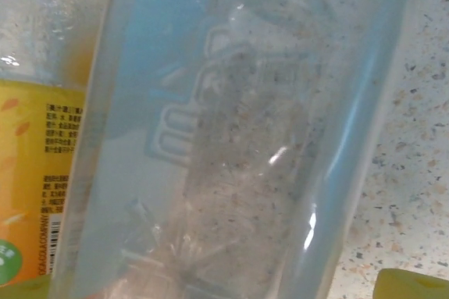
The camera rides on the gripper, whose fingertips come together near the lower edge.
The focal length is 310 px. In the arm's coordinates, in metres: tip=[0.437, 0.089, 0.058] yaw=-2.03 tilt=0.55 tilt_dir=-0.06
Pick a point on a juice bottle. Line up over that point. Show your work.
Juice bottle: pixel (20, 161)
Where the gripper would land: (252, 253)
Offset right in the image ≈ -0.065 m
Offset up in the image ≈ 0.039 m
Image right, in the arm's axes = (cos(yaw), sin(yaw)) = (cos(-2.03), sin(-2.03)) = (-0.443, -0.896)
Image up, in the arm's axes = (-sin(yaw), cos(yaw)) = (0.896, -0.443)
Move = offset right * image right + offset up * image up = -0.065 * (-0.443, -0.896) + 0.039 * (0.896, -0.443) = (0.064, 0.041) m
New position = tip + move = (0.437, 0.089) + (0.064, 0.041) = (0.501, 0.130) m
Distance to move = sqrt(0.064^2 + 0.041^2) = 0.076 m
Lined up before moving (within 0.02 m)? 0.076 >= 0.02, so no
